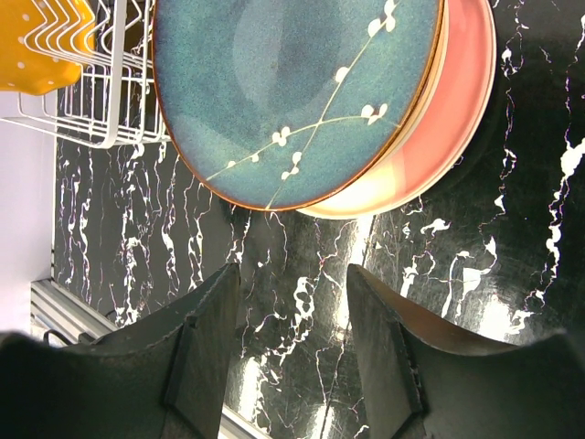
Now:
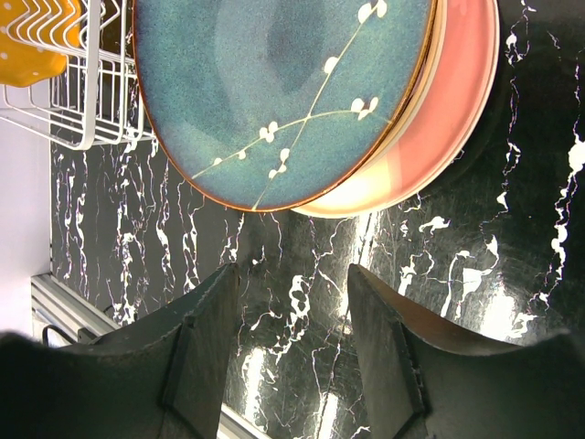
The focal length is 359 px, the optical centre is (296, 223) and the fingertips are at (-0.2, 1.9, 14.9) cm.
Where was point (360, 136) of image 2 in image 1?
[370, 139]
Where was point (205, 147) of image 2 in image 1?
[219, 151]
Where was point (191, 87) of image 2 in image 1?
[206, 94]
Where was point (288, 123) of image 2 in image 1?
[300, 128]
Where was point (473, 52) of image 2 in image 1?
[472, 65]
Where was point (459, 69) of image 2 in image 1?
[459, 80]
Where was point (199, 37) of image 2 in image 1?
[215, 48]
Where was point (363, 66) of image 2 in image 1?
[372, 75]
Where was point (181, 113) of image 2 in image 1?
[196, 119]
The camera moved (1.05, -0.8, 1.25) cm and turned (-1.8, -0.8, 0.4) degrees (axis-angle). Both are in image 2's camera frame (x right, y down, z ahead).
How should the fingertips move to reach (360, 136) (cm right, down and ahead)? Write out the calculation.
Same point in image 1: (370, 139)
Lens distortion: small, but the point shifts too little to triangulate reliably
Depth ≈ 18.0 cm
Right of the camera = (x − centre x) × depth / focal length = (360 − 296) × 18.0 / 359 = 3.2 cm
Down from the camera = (y − centre y) × depth / focal length = (136 − 223) × 18.0 / 359 = -4.4 cm
Offset = (right, down, depth) − fingertips = (3.2, -4.4, 18.0) − (-0.2, 1.9, 14.9) = (3.4, -6.3, 3.1) cm
Would closing now pinch that exact spot? no
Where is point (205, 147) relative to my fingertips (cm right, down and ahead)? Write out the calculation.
Same point in image 1: (219, 151)
Lens distortion: small
With the camera's turn undone = (219, 151) rotated by (1.8, 0.8, -0.4) degrees = (223, 140)
Parallax in x = 223 − 205 = 18 px
Pixels from centre = 223 − 296 = -73 px
Depth = (focal length × move right − pixels from centre × move ahead) / parallax = (359 × 1.05 − (-73) × 1.25) / 18 = (376.95 − (-91.25)) / 18 = 468.2 / 18 = 26.0 cm
Right of the camera = (x − centre x) × depth / focal length = (205 − 296) × 26.0 / 359 = -6.6 cm
Down from the camera = (y − centre y) × depth / focal length = (147 − 223) × 26.0 / 359 = -5.5 cm
Offset = (right, down, depth) − fingertips = (-6.6, -5.5, 26.0) − (-0.2, 1.9, 14.9) = (-6.4, -7.4, 11.1) cm
Would closing now pinch that exact spot? no
